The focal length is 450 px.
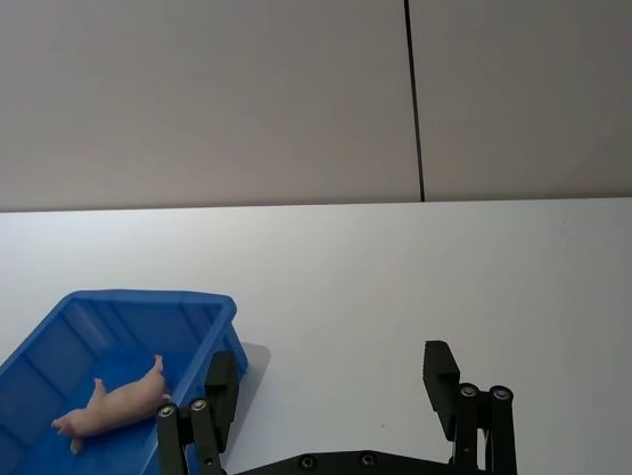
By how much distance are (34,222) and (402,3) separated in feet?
2.147

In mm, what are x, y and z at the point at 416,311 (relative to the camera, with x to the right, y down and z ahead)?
(92, 68, 412)

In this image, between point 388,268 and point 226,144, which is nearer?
point 388,268

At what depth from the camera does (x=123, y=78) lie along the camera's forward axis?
568 millimetres

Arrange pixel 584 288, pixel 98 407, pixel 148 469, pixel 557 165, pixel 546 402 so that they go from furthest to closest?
pixel 557 165
pixel 584 288
pixel 98 407
pixel 546 402
pixel 148 469

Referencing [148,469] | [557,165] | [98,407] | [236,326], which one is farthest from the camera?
[557,165]

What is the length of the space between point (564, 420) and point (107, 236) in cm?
59.5

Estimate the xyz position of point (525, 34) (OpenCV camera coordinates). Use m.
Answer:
(0.194, -0.188, 0.416)

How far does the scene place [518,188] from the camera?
0.514 m

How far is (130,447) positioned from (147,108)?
417 mm

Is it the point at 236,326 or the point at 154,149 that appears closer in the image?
the point at 236,326

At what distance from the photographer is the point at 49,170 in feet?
2.318

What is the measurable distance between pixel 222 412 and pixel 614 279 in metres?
0.384

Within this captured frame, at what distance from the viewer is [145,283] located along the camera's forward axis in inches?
21.11

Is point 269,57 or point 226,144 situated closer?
point 269,57

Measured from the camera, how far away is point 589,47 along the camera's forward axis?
40.7cm

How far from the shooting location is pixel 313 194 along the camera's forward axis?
0.601 metres

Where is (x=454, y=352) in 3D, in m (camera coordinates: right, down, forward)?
(0.115, 0.096, 0.369)

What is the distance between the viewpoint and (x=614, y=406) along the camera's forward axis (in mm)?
307

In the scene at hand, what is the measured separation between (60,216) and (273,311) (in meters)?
0.479

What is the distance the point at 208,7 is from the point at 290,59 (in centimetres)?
10.2

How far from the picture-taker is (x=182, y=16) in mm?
498

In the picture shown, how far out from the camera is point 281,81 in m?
0.514
